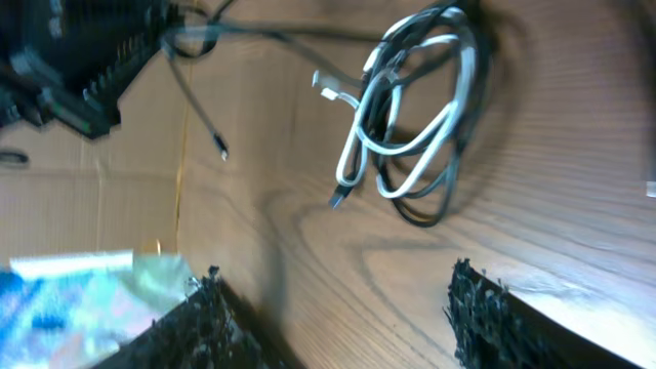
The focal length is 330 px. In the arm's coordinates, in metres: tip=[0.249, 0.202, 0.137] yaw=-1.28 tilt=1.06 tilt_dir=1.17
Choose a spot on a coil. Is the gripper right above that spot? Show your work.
Coil: at (412, 128)
Going straight down, the gripper lands at: (542, 273)
Gap right in the picture ≈ -0.080 m
Gap up in the picture ≈ 0.103 m
Picture right, in the arm's axes = (cos(yaw), sin(yaw)) = (cos(-1.28), sin(-1.28)) = (0.287, -0.958)
Picture up, in the arm's axes = (-sin(yaw), cos(yaw)) = (0.958, 0.287)
Move = gap right · picture right + gap up · picture up = -0.080 · (0.287, -0.958) + 0.103 · (0.958, 0.287) = (0.076, 0.106) m
Target = tip + move = (0.249, 0.202) + (0.076, 0.106) = (0.325, 0.308) m
Length of the move = √(0.076² + 0.106²) = 0.130 m
Lined up (within 0.02 m)? 0.130 ≥ 0.02, so no
